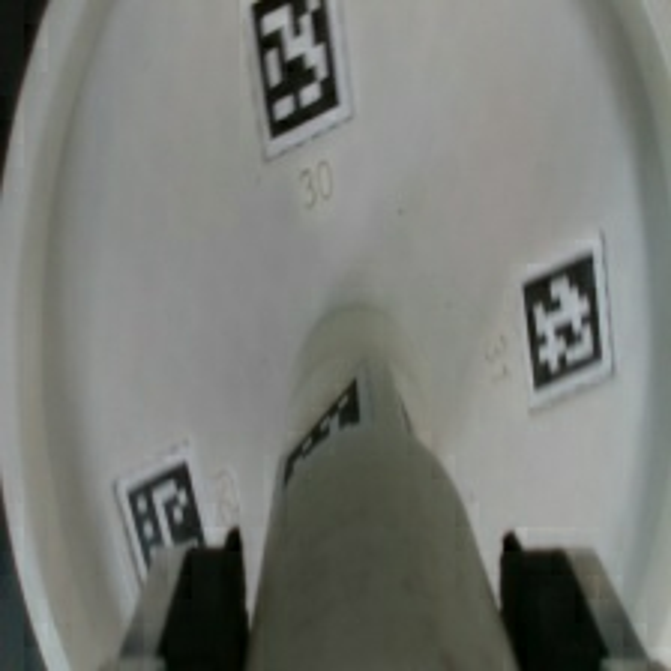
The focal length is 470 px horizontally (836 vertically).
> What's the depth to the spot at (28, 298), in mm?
129
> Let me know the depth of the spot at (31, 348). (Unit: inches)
5.2
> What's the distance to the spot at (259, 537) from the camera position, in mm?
149
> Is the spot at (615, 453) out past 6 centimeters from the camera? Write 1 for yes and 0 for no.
1
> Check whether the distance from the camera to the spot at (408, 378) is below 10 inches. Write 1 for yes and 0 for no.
1
